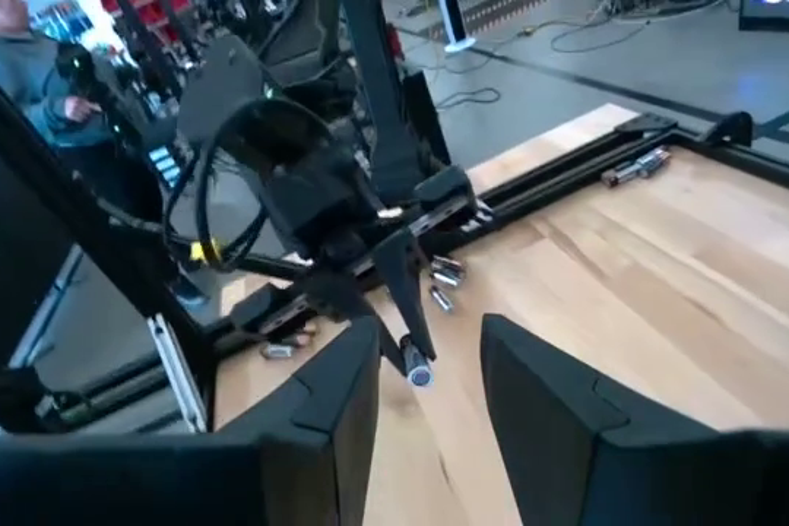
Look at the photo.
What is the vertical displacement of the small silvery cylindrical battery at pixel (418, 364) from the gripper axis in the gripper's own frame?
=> down 4.0 in
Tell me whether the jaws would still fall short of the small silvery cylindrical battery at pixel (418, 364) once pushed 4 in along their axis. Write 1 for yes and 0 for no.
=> 1
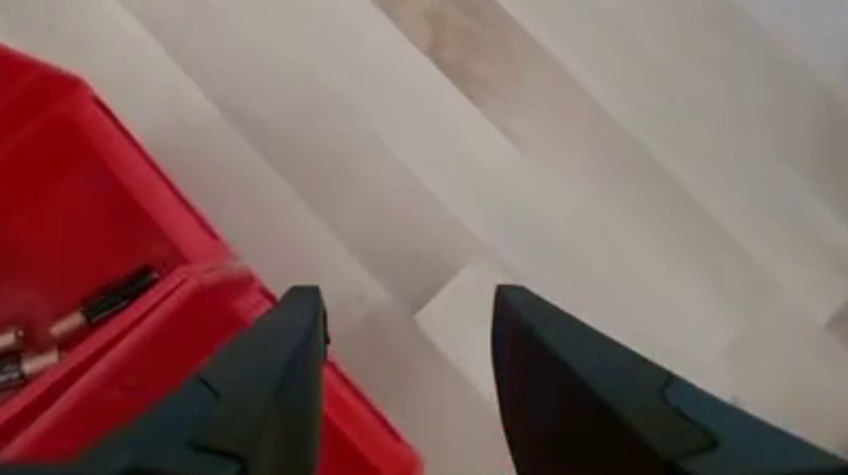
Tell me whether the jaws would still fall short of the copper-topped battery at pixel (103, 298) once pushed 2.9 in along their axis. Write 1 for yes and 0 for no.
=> 1
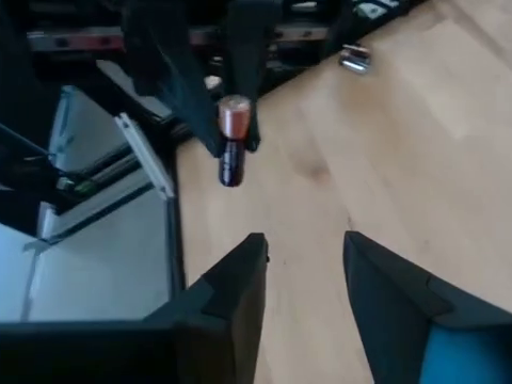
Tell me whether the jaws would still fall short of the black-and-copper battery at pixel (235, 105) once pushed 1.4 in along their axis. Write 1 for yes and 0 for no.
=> 1
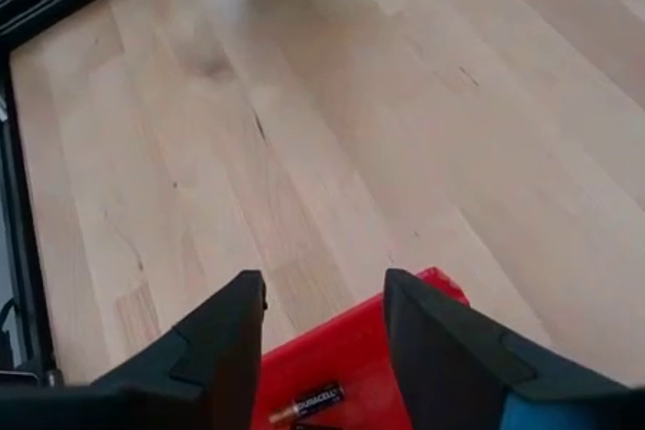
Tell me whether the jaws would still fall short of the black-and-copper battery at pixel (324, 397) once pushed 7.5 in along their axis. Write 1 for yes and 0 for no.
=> 0
